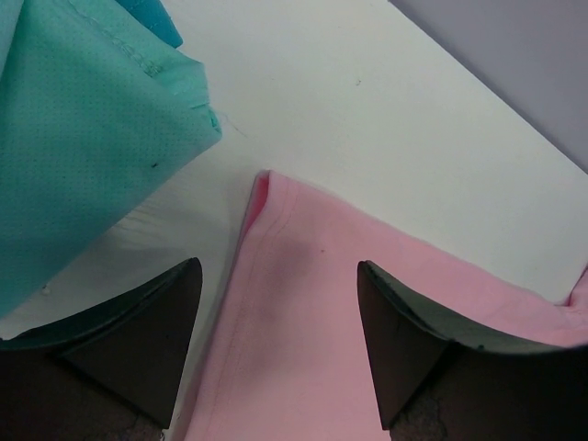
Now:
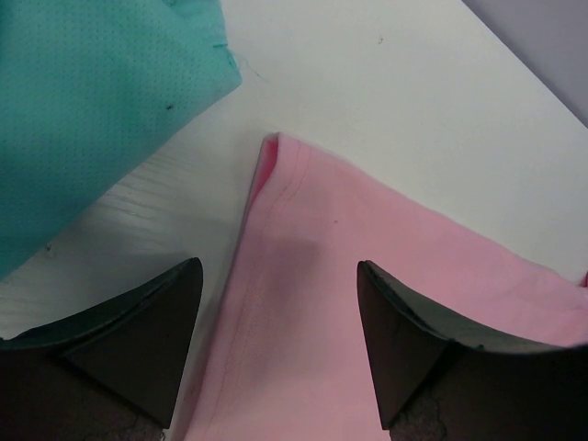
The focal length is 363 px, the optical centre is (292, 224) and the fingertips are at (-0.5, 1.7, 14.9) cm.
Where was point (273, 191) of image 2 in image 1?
[265, 222]
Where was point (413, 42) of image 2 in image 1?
[393, 84]
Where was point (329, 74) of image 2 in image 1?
[313, 117]
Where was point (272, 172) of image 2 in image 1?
[264, 205]
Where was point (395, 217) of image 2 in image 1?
[382, 245]
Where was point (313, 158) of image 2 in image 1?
[302, 192]
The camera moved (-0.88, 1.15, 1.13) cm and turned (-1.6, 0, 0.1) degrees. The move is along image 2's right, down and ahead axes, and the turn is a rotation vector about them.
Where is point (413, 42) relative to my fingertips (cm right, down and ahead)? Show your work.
Match in image 1: (393, 84)
Lens distortion: small
Without the rotation = (393, 84) rotated by (1.6, 0, -0.1) degrees = (394, 72)
Parallax in y = 72 − 42 = 30 px
Pixels from centre = 72 − 224 = -152 px
Depth = (focal length × move down − pixels from centre × move ahead) / parallax = (363 × 1.15 − (-152) × 1.13) / 30 = (417.45 − (-171.76)) / 30 = 589.21 / 30 = 19.6 cm
Right of the camera ≈ 6.7 cm
Down from the camera ≈ -10.0 cm
From the fingertips = (right, down, depth) − fingertips = (6.7, -10.0, 19.6) − (-0.5, 1.7, 14.9) = (7.2, -11.7, 4.7) cm
Between the fingers? no
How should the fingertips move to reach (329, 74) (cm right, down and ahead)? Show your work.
Match in image 1: (313, 117)
Lens distortion: small
Without the rotation = (313, 117) rotated by (1.6, 0, -0.1) degrees = (313, 106)
Parallax in y = 106 − 74 = 32 px
Pixels from centre = 106 − 224 = -118 px
Depth = (focal length × move down − pixels from centre × move ahead) / parallax = (363 × 1.15 − (-118) × 1.13) / 32 = (417.45 − (-133.34)) / 32 = 550.79 / 32 = 17.2 cm
Right of the camera = (x − centre x) × depth / focal length = (329 − 292) × 17.2 / 363 = 1.8 cm
Down from the camera = (y − centre y) × depth / focal length = (74 − 224) × 17.2 / 363 = -7.1 cm
From the fingertips = (right, down, depth) − fingertips = (1.8, -7.1, 17.2) − (-0.5, 1.7, 14.9) = (2.3, -8.8, 2.3) cm
Between the fingers? no
